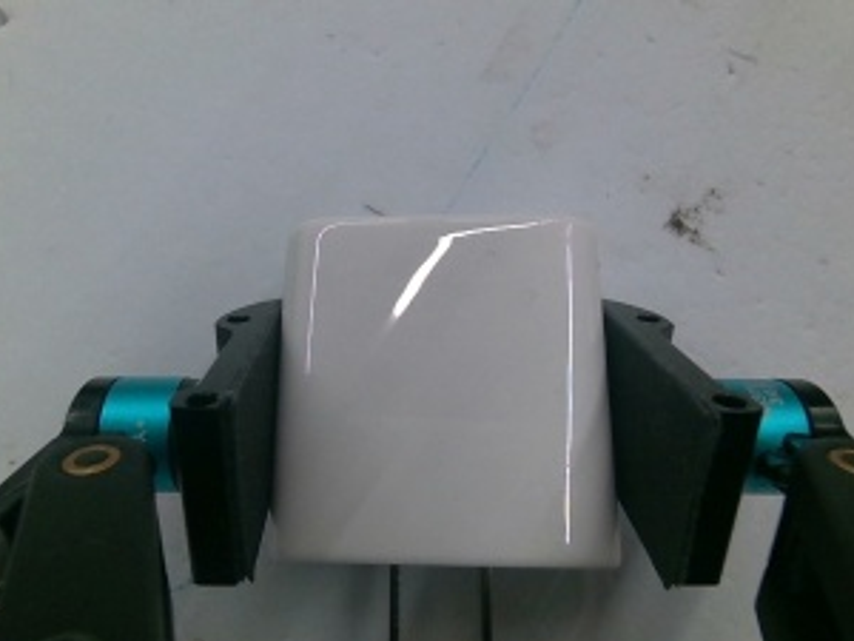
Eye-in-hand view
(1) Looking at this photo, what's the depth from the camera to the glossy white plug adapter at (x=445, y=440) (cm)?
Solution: about 7.6 cm
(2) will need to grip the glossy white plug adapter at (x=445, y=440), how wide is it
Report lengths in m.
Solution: about 0.041 m
